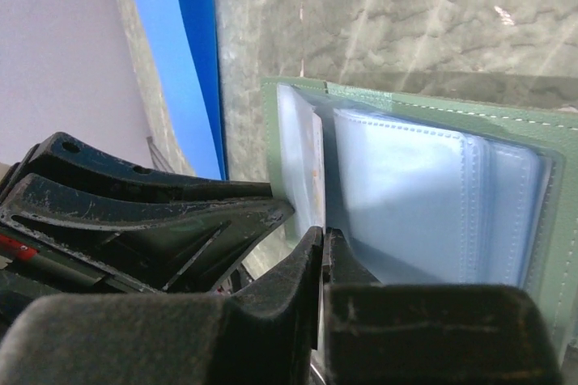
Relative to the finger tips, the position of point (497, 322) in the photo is lower.
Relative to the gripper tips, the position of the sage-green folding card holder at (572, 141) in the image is higher.
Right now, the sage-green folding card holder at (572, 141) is 9.7cm from the gripper tips.
